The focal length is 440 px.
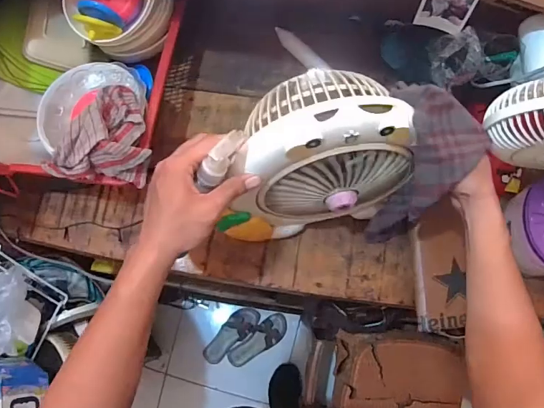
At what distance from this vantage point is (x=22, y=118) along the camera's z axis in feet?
1.851

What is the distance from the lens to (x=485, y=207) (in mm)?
428

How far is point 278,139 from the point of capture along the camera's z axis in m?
0.418

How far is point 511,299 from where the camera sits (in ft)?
1.263

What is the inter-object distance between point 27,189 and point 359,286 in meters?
0.552

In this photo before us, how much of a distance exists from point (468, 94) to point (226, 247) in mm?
428

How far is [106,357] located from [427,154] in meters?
0.369

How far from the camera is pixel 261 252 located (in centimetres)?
64.1

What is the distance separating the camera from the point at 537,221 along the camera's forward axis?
1.731ft

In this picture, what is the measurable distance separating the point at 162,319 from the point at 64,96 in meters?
1.124

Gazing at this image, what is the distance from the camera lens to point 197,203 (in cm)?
42.3

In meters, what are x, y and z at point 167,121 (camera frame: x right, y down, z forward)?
(-0.172, -0.135, 0.701)

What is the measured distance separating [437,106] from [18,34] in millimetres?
597

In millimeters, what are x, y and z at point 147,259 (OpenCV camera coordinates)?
(-118, 53, 405)

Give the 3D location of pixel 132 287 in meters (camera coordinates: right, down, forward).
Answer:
(-0.131, 0.077, 0.393)

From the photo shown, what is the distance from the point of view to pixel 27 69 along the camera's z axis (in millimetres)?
558

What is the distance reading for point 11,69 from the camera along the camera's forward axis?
21.76 inches
